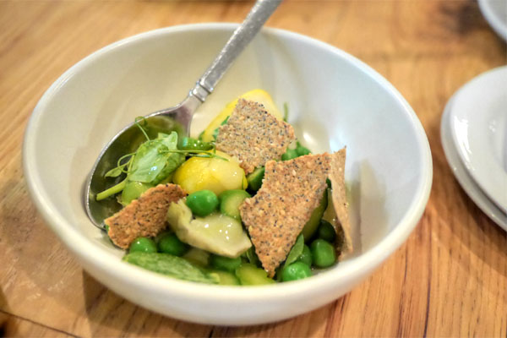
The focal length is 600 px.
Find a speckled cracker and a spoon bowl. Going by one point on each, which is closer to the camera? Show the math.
Speckled cracker: pixel (284, 205), depth ≈ 24.5 cm
Spoon bowl: pixel (130, 146), depth ≈ 27.6 cm
Compare the depths: 24.5 < 27.6
Closer: speckled cracker
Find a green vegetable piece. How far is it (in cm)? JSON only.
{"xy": [171, 266], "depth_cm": 22.1}
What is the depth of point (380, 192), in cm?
26.1
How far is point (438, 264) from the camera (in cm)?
26.1
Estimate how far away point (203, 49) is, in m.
0.309
